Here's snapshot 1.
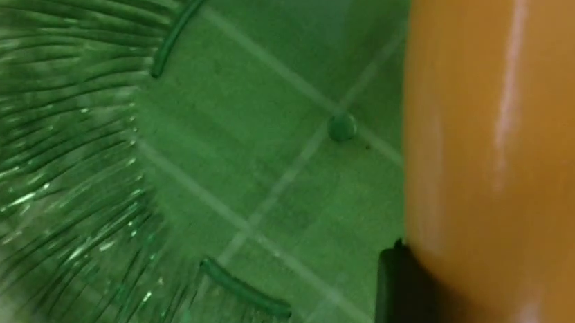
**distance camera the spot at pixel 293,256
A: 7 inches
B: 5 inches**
A

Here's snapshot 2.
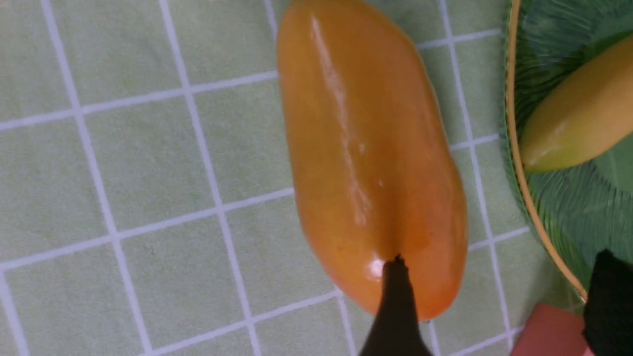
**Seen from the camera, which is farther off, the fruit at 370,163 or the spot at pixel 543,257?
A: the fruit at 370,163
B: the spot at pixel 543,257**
B

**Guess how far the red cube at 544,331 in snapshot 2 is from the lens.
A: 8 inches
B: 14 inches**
A

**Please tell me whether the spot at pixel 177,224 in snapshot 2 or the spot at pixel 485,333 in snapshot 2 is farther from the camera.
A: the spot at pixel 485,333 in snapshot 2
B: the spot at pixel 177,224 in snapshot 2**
A

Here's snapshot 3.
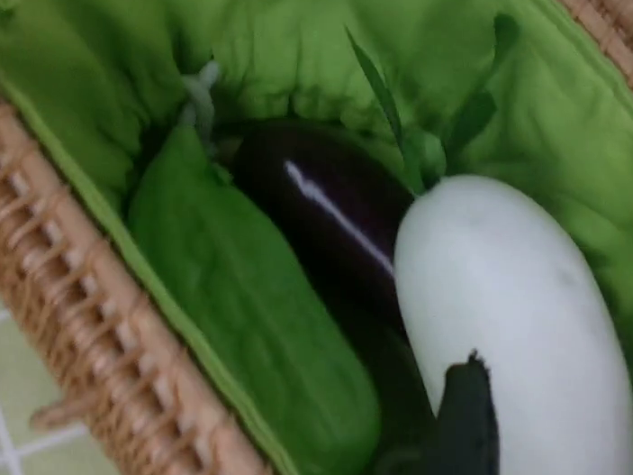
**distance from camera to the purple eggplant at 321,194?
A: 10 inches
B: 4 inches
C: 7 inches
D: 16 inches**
A

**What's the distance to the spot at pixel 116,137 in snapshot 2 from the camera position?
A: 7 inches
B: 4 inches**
A

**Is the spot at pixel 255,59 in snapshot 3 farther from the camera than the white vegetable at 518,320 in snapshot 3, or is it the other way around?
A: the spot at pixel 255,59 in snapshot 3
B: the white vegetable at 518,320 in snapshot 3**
A

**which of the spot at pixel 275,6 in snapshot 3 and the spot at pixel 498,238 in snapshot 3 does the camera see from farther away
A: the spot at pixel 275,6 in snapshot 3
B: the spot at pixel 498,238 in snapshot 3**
A

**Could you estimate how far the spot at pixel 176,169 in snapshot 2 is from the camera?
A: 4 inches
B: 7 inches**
B

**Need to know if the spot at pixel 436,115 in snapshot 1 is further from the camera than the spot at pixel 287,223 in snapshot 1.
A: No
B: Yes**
A

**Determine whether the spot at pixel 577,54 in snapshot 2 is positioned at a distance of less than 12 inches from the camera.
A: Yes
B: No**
A

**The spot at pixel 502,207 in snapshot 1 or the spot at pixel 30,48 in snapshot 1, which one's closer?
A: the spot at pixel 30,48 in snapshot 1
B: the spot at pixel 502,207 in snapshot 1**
B

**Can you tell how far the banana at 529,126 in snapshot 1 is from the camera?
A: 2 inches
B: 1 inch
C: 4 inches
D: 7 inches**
C

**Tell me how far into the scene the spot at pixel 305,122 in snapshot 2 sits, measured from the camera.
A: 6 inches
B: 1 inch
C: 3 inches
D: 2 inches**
A

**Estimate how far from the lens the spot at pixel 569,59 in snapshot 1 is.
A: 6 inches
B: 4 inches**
B

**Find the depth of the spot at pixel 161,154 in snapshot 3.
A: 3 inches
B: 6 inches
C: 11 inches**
C

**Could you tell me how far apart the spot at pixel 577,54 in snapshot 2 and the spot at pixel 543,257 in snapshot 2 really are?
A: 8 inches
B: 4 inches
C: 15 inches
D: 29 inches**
B

